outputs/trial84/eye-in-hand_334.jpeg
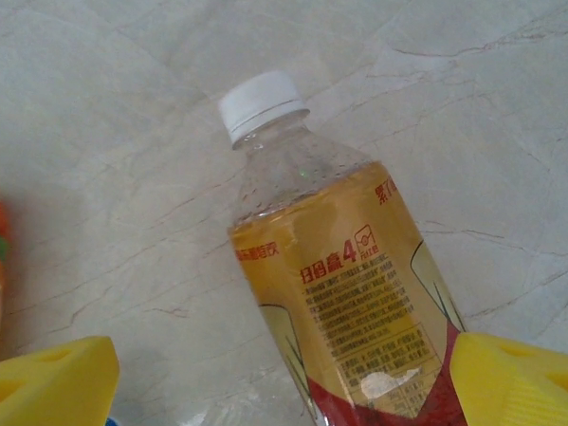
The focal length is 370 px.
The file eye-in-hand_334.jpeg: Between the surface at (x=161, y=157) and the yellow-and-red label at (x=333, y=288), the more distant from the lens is the surface at (x=161, y=157).
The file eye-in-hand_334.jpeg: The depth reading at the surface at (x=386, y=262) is 0.115 m.
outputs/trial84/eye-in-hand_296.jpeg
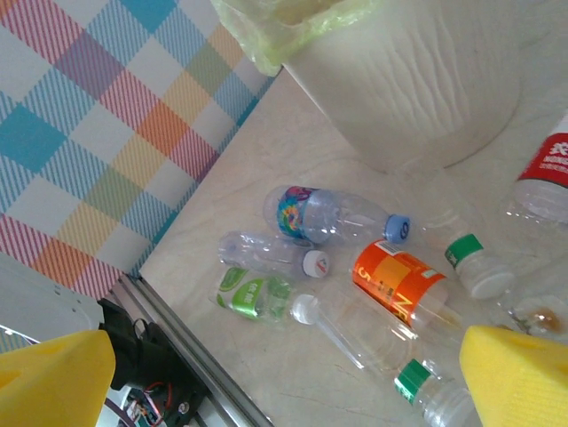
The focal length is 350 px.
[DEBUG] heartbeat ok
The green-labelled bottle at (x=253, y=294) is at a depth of 0.424 m.
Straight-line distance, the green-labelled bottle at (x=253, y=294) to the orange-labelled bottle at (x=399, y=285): 0.180 m.
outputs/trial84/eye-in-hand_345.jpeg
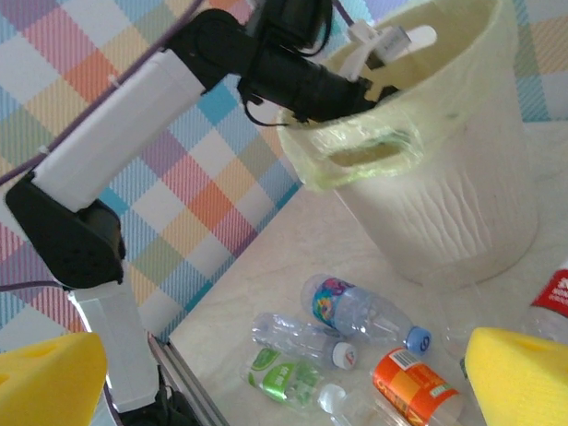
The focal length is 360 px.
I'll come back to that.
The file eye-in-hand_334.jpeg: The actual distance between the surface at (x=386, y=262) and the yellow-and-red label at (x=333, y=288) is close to 0.018 m.
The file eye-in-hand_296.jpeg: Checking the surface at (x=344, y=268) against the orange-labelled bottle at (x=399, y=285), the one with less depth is the orange-labelled bottle at (x=399, y=285).
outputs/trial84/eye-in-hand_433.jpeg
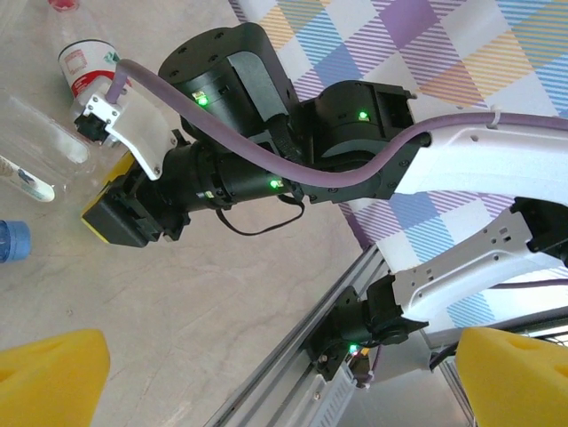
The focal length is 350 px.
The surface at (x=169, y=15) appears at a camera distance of 0.604 m.
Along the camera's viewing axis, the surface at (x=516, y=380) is 0.071 m out.
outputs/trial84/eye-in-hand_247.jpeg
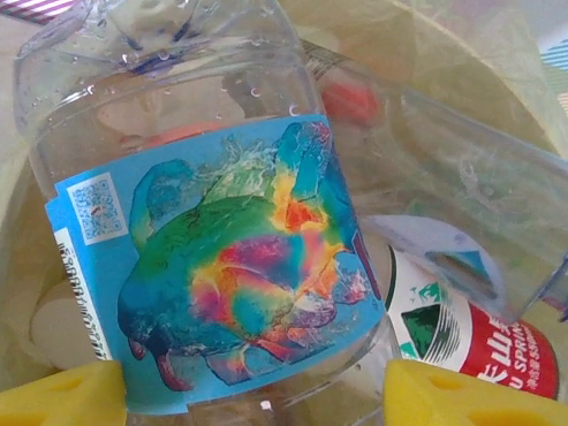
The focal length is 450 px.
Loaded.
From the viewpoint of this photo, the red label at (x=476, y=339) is 0.171 m away.
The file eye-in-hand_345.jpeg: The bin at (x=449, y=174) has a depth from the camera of 0.370 m.
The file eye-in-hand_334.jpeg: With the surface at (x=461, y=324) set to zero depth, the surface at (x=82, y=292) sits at 0.049 m.
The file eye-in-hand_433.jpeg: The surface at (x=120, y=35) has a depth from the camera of 0.492 m.
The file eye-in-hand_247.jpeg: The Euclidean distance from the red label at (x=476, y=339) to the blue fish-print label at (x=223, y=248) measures 0.125 m.
